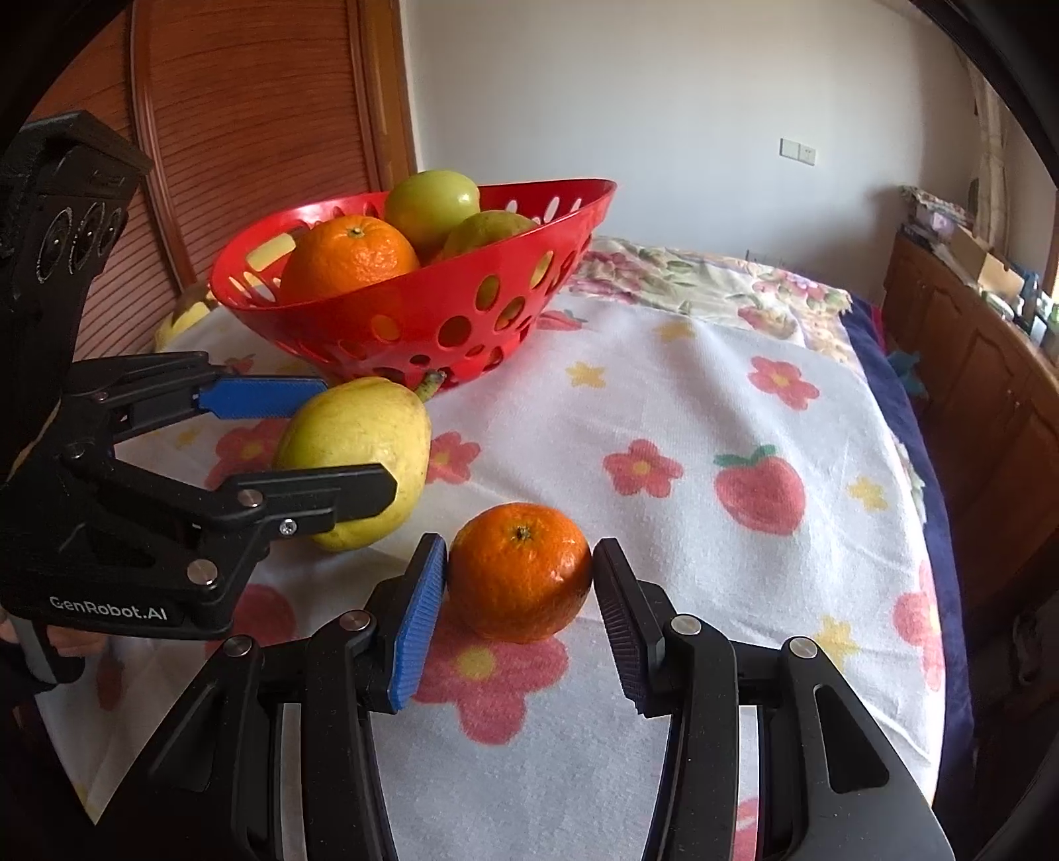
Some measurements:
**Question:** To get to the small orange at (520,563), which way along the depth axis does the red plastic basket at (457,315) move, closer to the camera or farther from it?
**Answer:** closer

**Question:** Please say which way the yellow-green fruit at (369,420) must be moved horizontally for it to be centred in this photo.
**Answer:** right

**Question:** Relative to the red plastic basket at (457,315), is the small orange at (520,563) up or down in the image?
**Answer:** down

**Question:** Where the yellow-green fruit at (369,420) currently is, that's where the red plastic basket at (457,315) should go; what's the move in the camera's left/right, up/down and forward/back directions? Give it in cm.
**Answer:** left by 2.8 cm, down by 4.2 cm, back by 2.0 cm

